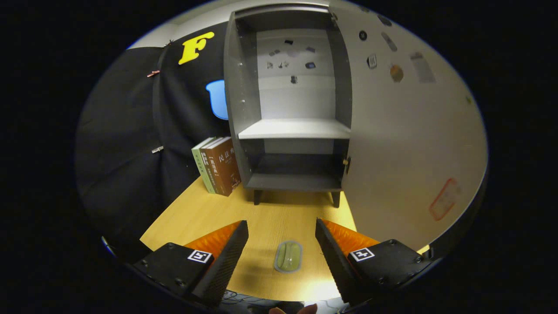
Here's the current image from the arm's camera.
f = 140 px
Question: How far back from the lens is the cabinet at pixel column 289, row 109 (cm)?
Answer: It's roughly 61.5 cm from the lens.

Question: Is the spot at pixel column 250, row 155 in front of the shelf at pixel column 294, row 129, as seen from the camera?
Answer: No.

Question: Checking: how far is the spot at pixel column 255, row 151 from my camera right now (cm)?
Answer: Estimated at 62.3 cm.

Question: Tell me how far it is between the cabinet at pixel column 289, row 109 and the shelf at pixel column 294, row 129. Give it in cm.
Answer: Just about 23.3 cm.

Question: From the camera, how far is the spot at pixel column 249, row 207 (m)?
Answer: I'd say 0.576 m.

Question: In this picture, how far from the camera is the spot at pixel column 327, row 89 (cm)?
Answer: Estimated at 53.6 cm.

